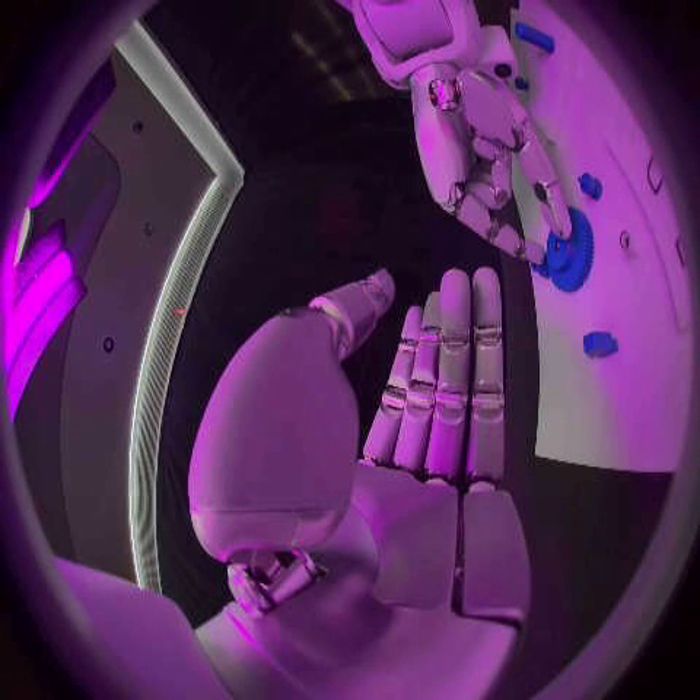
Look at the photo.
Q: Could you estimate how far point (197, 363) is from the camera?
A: 84.8 centimeters
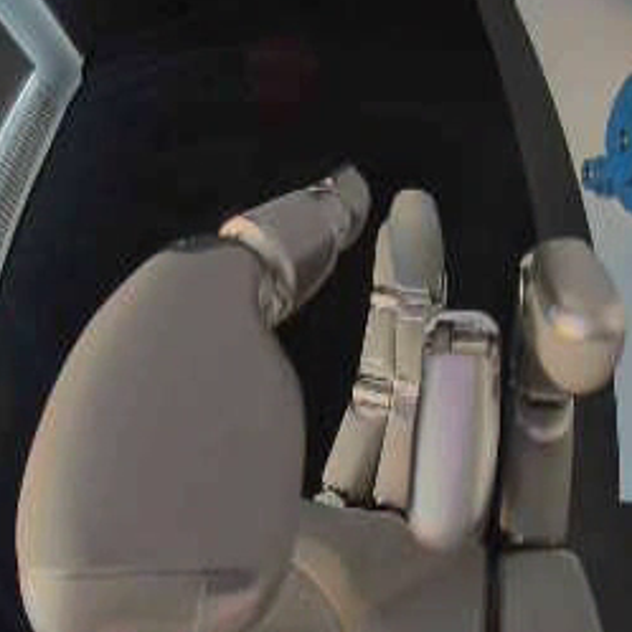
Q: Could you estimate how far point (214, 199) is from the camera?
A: 74.6 centimeters
